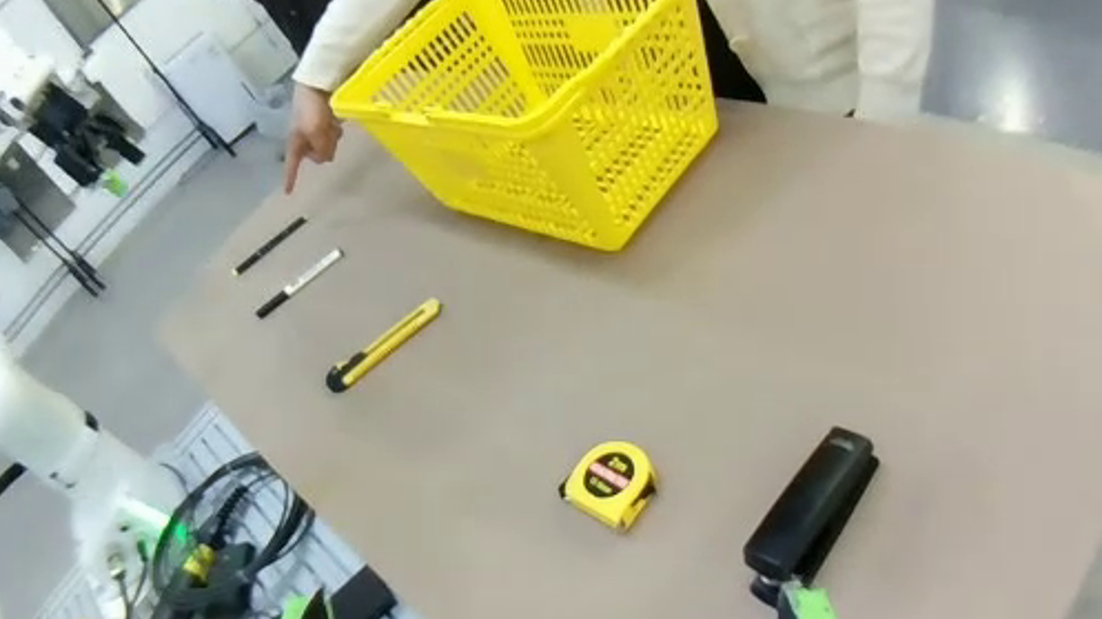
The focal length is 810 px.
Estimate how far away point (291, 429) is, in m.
0.816
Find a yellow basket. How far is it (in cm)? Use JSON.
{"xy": [473, 85], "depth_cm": 91.5}
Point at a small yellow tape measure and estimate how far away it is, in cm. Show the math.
Position in the image: (613, 484)
Opposite edges: (590, 514), (638, 447)
Size in pixels = √((638 − 590)² + (514 − 447)²) = 82 px
Actual size ≈ 6.0 cm
Depth = focal length × actual size ÷ size in pixels = 810 × 6.0 ÷ 82 = 59.3 cm
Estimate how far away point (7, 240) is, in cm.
363.7
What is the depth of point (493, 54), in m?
0.921
